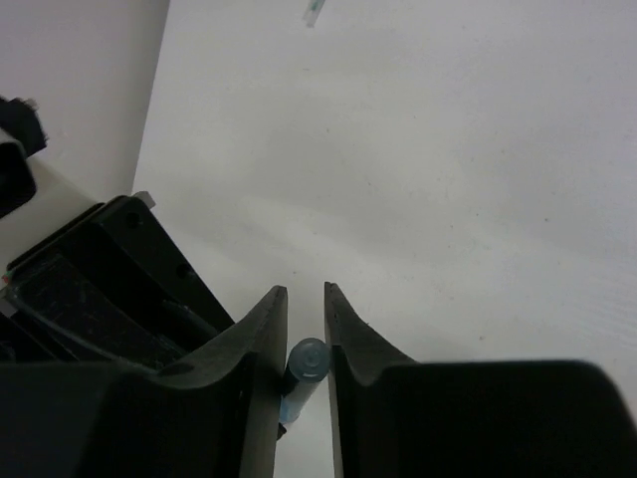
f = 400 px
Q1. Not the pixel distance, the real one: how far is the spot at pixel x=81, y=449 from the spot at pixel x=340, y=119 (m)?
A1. 0.369 m.

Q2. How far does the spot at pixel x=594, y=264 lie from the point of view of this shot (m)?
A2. 0.231 m.

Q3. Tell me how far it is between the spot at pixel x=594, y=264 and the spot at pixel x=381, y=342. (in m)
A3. 0.205 m.

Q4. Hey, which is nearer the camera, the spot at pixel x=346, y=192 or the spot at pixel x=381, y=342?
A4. The spot at pixel x=381, y=342.

